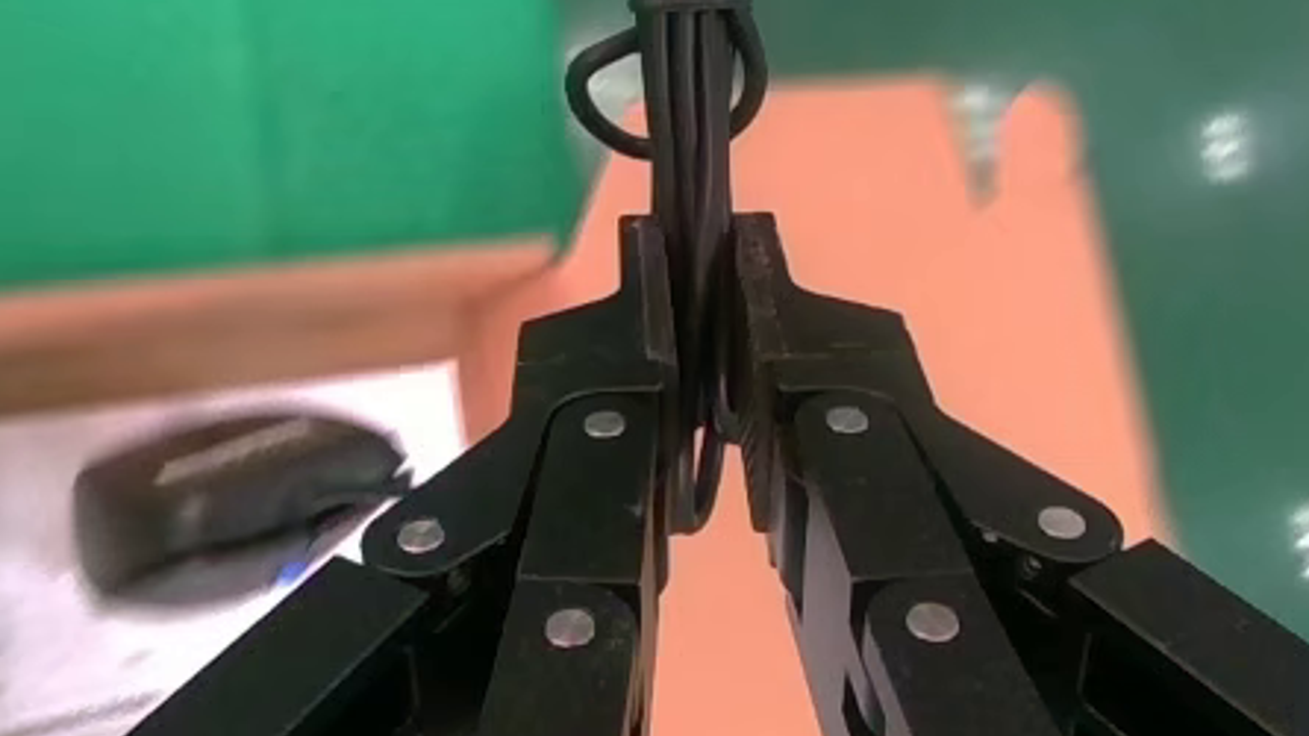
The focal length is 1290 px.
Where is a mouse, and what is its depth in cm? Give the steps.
Pixel: (233, 484)
Endpoints: (73, 531), (394, 444)
Apparent size = √((394 - 73)² + (531 - 444)²) = 333 px
True size ≈ 8.5 cm
Distance from the camera = focal length × true size / apparent size = 1290 × 8.5 / 333 = 32.9 cm
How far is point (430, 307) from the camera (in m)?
0.369
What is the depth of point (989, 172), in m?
0.444
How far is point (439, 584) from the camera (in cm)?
9.7
